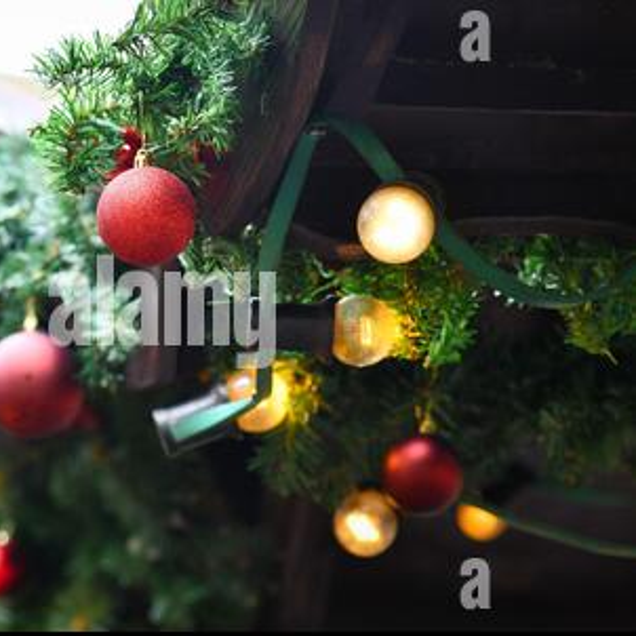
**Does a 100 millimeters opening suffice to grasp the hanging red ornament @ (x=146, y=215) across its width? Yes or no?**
yes

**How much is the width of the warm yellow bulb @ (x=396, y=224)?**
46 millimeters

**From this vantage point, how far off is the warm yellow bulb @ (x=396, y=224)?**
1004 millimeters

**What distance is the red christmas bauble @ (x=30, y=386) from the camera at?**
1245 millimeters

